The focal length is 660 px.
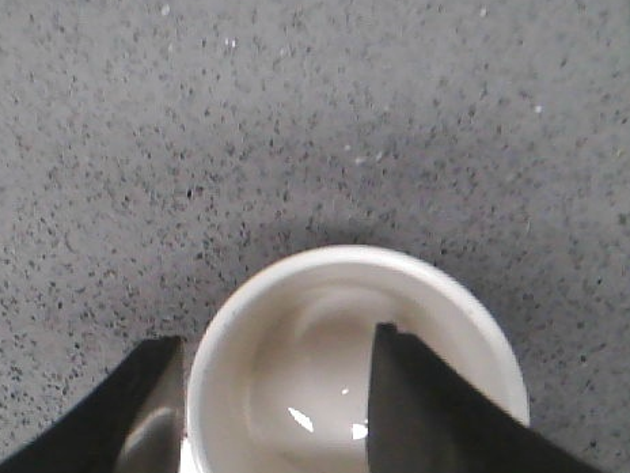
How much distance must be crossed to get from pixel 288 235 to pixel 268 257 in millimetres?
13

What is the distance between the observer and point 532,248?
0.932 feet

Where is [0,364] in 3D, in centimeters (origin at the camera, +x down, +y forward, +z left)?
(5.4, 27.6, 13.2)

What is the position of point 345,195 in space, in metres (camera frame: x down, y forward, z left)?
(-0.018, 0.288, -0.013)

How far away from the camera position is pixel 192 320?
279 millimetres

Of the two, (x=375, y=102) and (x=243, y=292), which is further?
(x=375, y=102)

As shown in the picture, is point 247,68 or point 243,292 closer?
point 243,292

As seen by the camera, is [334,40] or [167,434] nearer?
[167,434]

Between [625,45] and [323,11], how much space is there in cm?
13.1

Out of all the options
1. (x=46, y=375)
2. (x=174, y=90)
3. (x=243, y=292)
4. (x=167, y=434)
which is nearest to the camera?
(x=167, y=434)

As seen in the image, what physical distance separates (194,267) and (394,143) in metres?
0.10

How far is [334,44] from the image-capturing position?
0.30 meters

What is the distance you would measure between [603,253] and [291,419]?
145mm

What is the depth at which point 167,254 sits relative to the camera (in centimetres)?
28.4

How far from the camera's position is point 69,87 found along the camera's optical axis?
0.30 meters

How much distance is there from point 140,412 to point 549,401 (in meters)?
0.22

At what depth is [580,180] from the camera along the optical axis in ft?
0.95

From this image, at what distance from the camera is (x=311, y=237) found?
0.28 meters

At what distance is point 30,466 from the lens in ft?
0.24

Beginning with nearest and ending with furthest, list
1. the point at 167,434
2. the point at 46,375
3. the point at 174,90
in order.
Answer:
the point at 167,434 < the point at 46,375 < the point at 174,90

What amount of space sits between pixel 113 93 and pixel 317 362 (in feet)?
0.49

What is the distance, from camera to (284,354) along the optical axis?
275 millimetres

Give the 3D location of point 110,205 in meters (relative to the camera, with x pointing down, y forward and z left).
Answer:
(-0.013, 0.288, 0.090)
